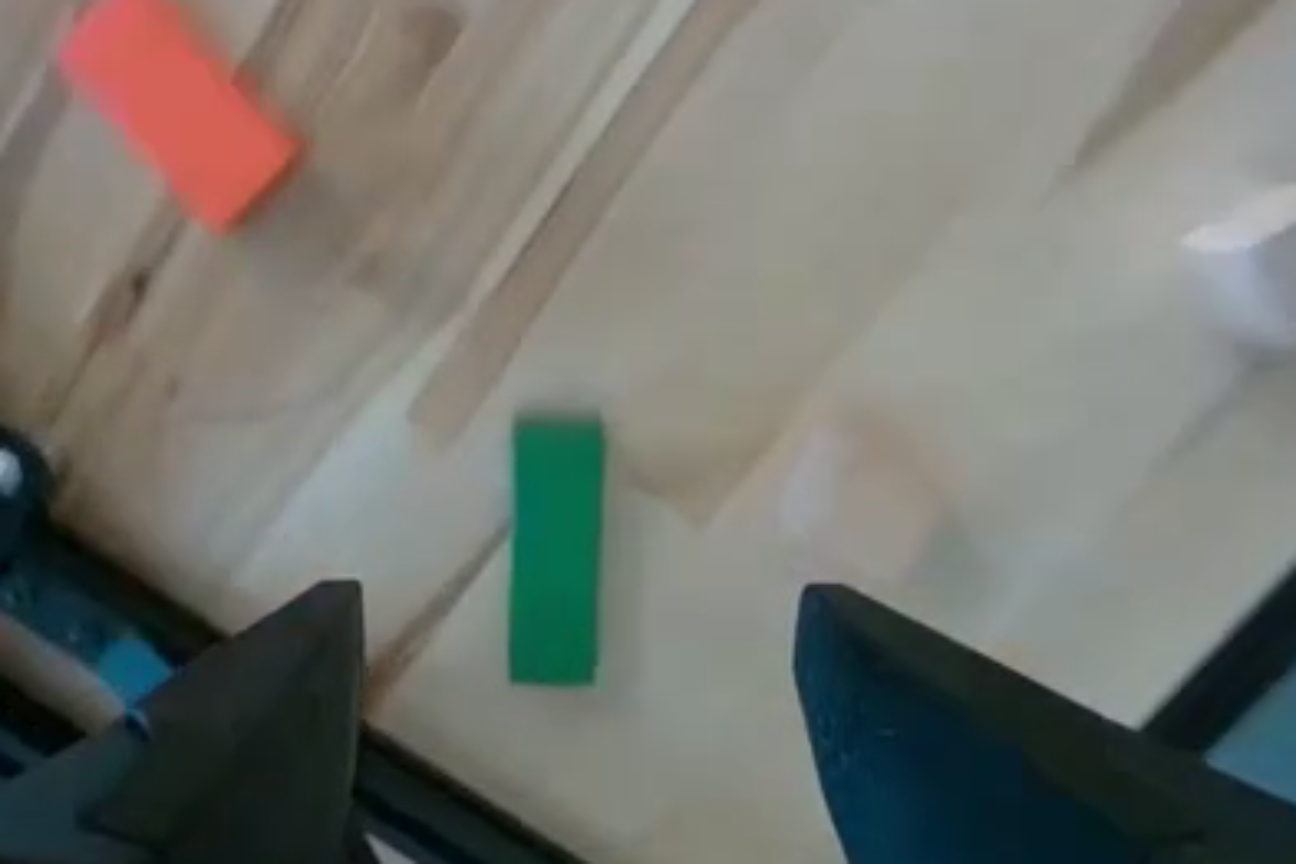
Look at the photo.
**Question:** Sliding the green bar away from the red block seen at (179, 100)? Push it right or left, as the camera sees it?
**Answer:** Right

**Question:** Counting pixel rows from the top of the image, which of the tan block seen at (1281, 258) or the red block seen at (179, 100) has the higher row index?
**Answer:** The tan block

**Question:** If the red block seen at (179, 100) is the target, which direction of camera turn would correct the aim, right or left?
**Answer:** Left

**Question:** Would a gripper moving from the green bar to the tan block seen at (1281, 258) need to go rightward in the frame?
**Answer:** Yes

